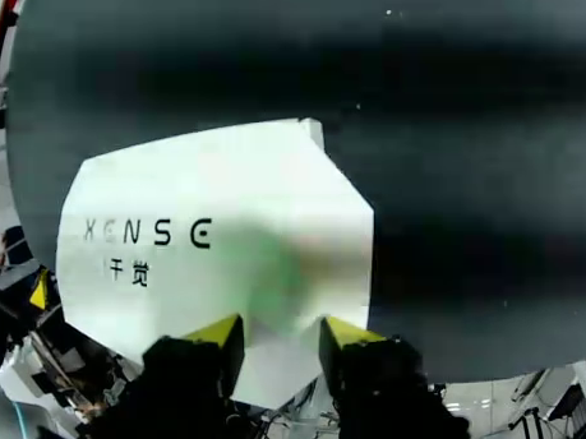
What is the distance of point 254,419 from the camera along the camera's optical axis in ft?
3.479

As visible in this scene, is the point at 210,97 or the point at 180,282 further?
the point at 210,97

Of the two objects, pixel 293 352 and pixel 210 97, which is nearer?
pixel 293 352

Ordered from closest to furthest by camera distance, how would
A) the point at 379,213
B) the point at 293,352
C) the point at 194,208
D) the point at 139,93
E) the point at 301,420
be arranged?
the point at 293,352 → the point at 194,208 → the point at 379,213 → the point at 139,93 → the point at 301,420

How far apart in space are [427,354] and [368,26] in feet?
0.822

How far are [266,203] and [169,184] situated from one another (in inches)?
2.47

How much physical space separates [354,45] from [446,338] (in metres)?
0.227

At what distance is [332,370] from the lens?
85 mm

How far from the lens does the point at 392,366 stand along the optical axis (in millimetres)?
68

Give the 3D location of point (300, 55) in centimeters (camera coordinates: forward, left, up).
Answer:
(14.7, -0.6, 10.4)

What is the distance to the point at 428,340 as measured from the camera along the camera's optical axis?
0.601ft

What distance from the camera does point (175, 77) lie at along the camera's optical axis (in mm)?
174

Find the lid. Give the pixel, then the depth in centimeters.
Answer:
[222, 234], 12.5 centimeters

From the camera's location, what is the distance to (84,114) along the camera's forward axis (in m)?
0.215

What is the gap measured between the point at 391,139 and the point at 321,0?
0.103 meters

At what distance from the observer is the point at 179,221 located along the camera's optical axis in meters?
0.134

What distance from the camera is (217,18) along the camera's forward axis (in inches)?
5.92

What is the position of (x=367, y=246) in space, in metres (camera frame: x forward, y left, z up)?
(0.114, -0.032, -0.012)
